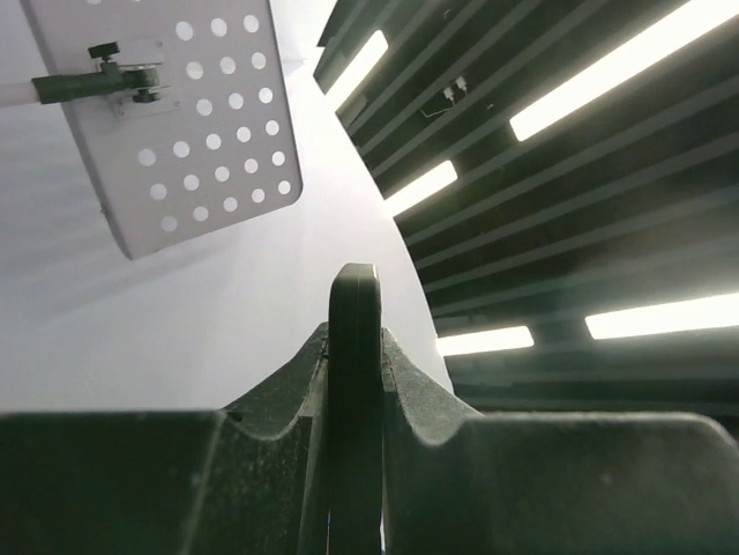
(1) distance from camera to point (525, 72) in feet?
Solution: 6.3 ft.
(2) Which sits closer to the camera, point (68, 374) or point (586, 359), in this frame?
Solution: Point (68, 374).
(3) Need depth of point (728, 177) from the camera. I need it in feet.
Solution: 5.0 ft.
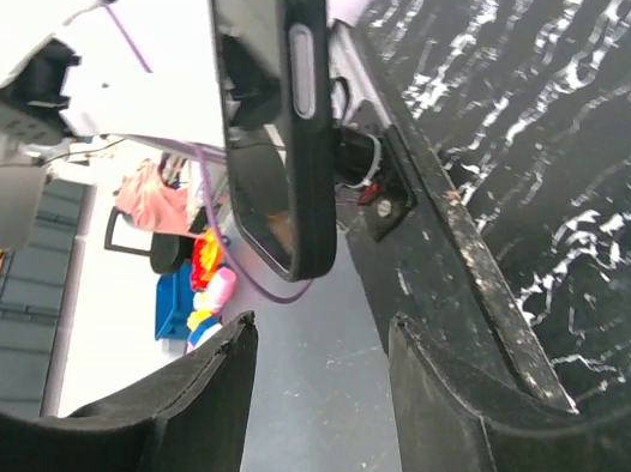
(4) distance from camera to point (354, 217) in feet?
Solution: 1.9 ft.
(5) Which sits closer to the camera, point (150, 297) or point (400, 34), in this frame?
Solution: Point (400, 34).
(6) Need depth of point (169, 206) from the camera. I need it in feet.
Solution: 4.7 ft.
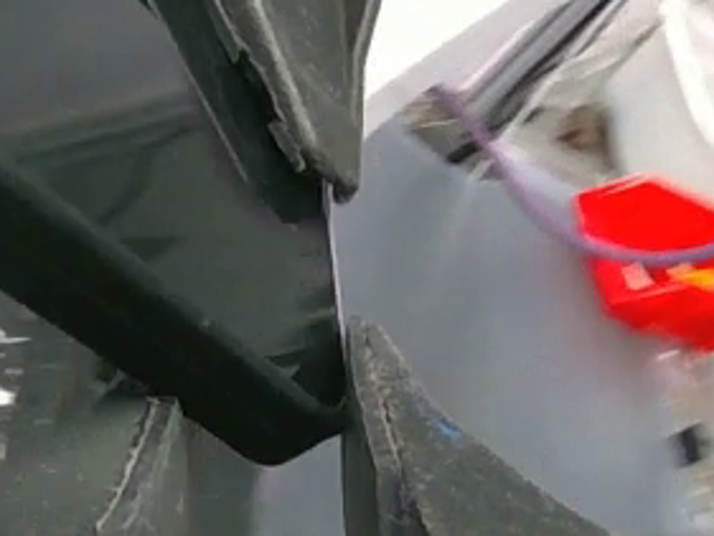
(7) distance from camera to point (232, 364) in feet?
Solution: 0.4 ft.
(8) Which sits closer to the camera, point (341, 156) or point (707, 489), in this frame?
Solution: Point (341, 156).
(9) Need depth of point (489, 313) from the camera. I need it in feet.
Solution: 2.6 ft.
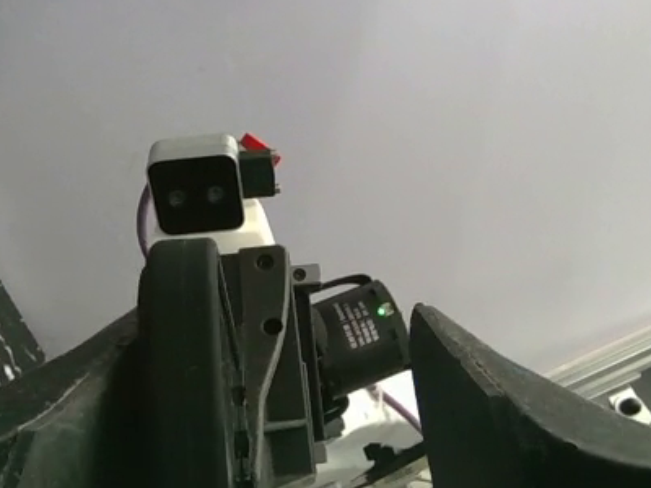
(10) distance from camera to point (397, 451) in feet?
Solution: 2.0 ft.
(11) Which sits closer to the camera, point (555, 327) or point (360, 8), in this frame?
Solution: Point (360, 8).
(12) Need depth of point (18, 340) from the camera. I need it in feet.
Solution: 2.2 ft.
